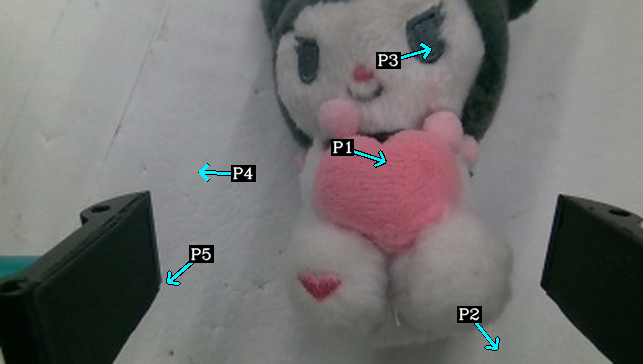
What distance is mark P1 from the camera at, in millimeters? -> 80
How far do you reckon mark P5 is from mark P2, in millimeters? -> 109
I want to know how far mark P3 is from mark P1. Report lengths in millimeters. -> 28
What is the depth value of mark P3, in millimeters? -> 88
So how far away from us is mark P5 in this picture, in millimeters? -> 133
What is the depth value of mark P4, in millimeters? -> 139
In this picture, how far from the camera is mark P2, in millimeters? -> 131
